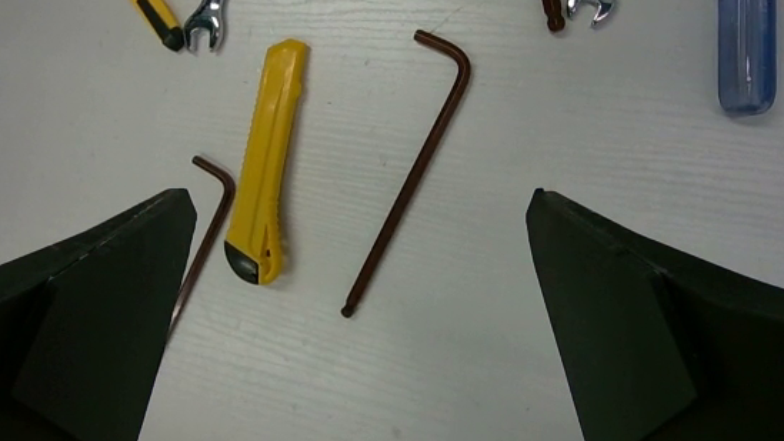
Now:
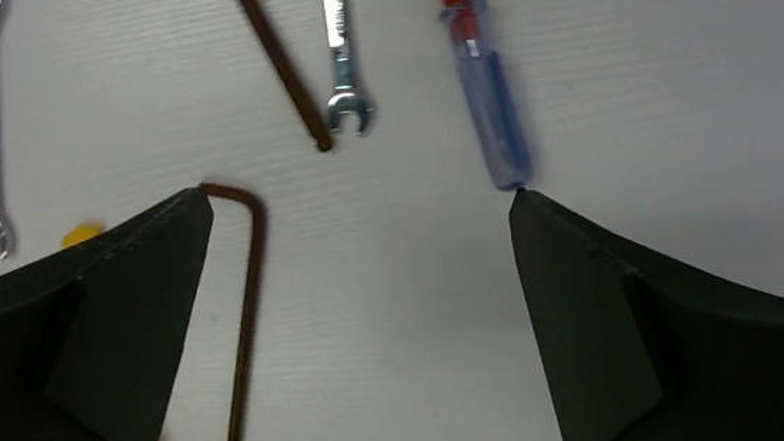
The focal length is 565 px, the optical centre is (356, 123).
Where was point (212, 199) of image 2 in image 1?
[424, 46]
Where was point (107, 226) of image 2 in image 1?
[315, 46]
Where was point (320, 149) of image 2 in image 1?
[549, 27]
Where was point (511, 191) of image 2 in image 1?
[735, 119]
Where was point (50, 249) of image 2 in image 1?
[254, 53]
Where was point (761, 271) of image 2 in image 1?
out of view
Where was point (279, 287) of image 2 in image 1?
[460, 147]
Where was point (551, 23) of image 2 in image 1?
out of view
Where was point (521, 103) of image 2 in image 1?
[776, 35]
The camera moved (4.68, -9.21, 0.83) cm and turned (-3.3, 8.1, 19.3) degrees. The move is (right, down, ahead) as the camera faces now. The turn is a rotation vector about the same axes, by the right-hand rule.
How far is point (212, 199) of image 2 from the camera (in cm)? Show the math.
Match in image 1: (424, 46)
Lens distortion: small
Corrected for the turn = (424, 46) rotated by (3.3, -8.1, -19.3) degrees = (311, 8)
Shift in y = 8 − 199 = -191 px
Pixels from centre = 8 − 123 = -115 px
Depth = (focal length × move down − pixels from centre × move ahead) / shift = (565 × (-9.21) − (-115) × 0.83) / (-191) = (-5203.65 − (-95.45)) / (-191) = -5108.2 / (-191) = 26.7 cm
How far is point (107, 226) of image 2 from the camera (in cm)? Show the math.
Match in image 1: (315, 46)
Lens distortion: small
Corrected for the turn = (315, 46) rotated by (3.3, -8.1, -19.3) degrees = (204, 43)
Shift in y = 43 − 226 = -183 px
Pixels from centre = 43 − 123 = -80 px
Depth = (focal length × move down − pixels from centre × move ahead) / shift = (565 × (-9.21) − (-80) × 0.83) / (-183) = (-5203.65 − (-66.4)) / (-183) = -5137.25 / (-183) = 28.1 cm
